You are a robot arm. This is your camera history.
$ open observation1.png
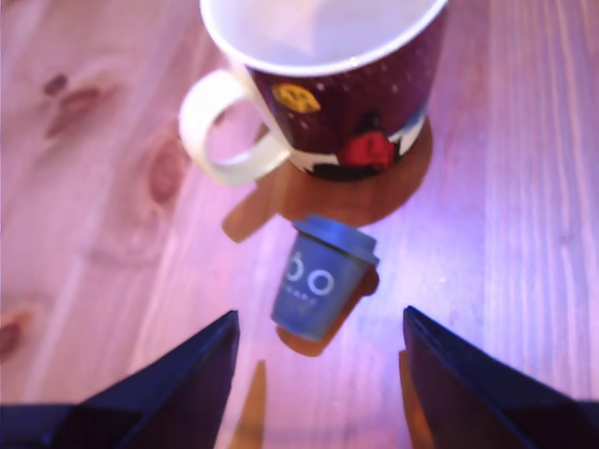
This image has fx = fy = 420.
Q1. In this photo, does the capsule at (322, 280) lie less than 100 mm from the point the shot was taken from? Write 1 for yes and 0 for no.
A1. 0

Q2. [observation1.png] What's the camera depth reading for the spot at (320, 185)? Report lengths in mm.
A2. 197

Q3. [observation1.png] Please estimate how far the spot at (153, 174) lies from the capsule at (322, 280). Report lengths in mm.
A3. 115

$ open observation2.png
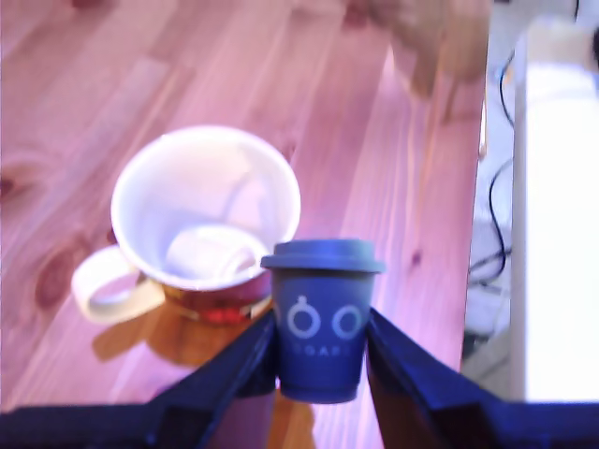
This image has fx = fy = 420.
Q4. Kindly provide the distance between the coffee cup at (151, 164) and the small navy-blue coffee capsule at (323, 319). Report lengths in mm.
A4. 129

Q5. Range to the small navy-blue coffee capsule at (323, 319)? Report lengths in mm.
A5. 105

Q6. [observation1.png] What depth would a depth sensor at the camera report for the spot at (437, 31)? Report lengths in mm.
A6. 131

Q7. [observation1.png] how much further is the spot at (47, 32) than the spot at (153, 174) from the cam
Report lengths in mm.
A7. 62

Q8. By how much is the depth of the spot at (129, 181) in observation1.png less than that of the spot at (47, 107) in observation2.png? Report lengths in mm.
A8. 91

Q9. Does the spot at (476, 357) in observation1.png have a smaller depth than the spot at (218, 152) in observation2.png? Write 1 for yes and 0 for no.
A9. 1

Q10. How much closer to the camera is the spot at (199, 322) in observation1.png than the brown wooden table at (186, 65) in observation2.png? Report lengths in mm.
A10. 161

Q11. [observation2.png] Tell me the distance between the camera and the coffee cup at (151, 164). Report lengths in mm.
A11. 197

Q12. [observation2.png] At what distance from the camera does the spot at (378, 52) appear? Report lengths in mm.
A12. 372

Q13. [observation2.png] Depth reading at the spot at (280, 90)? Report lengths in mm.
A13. 340

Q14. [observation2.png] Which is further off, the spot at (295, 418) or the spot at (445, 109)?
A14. spot at (445, 109)

